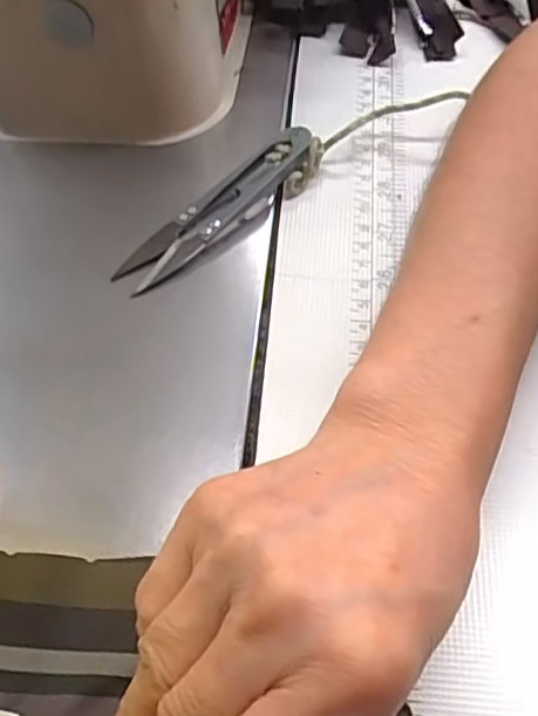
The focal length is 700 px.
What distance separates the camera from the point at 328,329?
26.3 cm

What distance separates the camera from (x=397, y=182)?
12.05 inches

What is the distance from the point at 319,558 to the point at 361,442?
0.150 feet

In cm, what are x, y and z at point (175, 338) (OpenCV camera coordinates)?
(-3.7, -0.8, 27.6)

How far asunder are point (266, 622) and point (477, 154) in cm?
17.1

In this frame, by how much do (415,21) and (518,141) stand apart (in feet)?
0.530

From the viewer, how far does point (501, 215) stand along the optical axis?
224mm

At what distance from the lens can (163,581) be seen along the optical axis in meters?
0.169

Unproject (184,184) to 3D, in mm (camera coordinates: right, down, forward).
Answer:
(-37, -77, 311)

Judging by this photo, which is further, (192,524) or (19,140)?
(19,140)

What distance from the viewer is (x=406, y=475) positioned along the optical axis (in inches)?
6.89

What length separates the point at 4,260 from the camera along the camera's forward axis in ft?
0.946

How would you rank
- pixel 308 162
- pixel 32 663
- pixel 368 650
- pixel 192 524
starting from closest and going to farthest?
1. pixel 368 650
2. pixel 192 524
3. pixel 32 663
4. pixel 308 162

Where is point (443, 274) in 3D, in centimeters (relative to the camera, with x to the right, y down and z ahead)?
(5.4, -2.5, 21.4)

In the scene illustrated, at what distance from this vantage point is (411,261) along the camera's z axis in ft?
0.736

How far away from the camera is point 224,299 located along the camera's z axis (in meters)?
0.285

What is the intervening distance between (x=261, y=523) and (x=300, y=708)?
1.51 inches

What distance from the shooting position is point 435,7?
1.156ft

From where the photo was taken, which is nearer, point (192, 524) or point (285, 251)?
point (192, 524)

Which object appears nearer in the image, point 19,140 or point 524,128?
point 524,128

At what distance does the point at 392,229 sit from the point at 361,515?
16.1 cm

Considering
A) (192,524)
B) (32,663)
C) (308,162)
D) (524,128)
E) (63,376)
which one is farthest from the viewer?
(308,162)

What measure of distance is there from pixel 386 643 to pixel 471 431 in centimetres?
7.2
